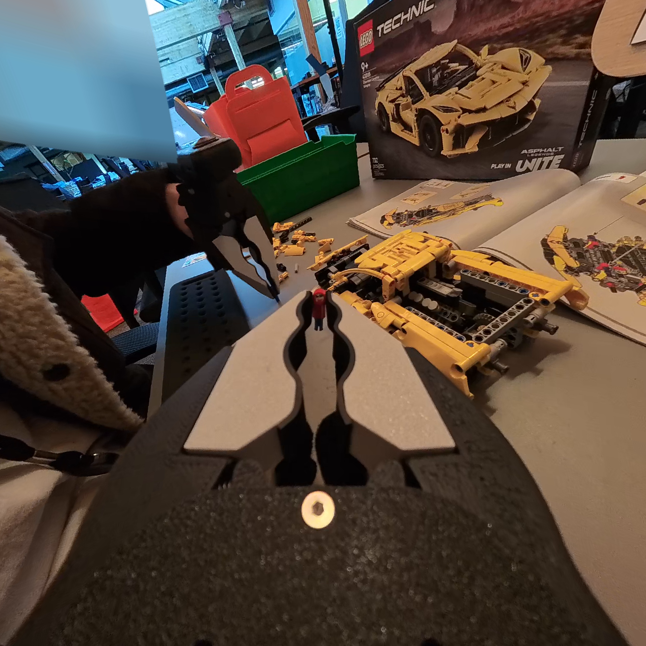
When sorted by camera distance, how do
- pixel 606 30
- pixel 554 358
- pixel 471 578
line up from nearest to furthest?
pixel 471 578
pixel 554 358
pixel 606 30

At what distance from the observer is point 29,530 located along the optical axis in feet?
0.583

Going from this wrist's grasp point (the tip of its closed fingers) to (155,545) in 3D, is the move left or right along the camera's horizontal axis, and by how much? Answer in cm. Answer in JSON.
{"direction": "left", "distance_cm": 2.7}

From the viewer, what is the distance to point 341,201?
0.609 meters

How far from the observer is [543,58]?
12.87 inches

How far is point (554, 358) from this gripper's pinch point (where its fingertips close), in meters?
0.180

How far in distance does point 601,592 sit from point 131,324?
139.1 cm

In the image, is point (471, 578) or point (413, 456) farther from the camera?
point (413, 456)

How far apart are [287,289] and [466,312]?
9.59 inches

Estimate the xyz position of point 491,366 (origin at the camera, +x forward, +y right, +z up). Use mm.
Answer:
(179, 111, -29)

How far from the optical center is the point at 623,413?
16.1cm

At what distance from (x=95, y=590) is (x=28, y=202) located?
140.4 centimetres

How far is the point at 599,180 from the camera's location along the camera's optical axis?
29.4 centimetres

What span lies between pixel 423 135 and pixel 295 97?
4477 millimetres

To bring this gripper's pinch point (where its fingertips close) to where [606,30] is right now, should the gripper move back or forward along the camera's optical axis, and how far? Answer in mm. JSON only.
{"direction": "forward", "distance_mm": 112}

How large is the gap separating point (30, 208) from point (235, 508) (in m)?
1.378

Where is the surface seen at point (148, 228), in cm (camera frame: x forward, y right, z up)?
(35.3, -22.7, 12.3)

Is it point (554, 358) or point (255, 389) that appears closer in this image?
point (255, 389)

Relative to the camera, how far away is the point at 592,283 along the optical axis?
0.736ft

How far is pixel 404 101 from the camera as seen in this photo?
0.488m

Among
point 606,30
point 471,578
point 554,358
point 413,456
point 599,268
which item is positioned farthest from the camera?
point 606,30

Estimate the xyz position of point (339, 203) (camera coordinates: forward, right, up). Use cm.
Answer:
(60.0, 3.7, 26.5)

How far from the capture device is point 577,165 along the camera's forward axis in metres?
0.371

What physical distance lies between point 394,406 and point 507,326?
152 mm

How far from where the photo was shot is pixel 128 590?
1.60 inches

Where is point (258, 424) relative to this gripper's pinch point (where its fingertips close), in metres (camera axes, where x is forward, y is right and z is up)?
(-0.083, -0.016, -0.041)

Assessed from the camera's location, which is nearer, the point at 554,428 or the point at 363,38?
the point at 554,428
